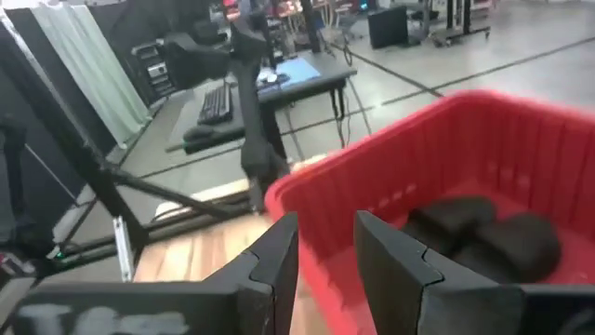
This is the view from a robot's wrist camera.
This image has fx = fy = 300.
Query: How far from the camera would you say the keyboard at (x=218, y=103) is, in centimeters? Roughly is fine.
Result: It's about 136 cm away.
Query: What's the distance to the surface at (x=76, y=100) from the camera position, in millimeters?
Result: That's 3482 mm.
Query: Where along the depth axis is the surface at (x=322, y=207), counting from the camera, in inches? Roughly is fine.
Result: It's roughly 21 in from the lens.
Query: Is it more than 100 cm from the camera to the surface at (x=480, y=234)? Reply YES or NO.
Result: NO.
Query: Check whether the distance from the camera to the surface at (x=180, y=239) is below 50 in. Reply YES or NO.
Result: YES.
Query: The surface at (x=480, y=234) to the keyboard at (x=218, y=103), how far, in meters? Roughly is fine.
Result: It's about 1.17 m.
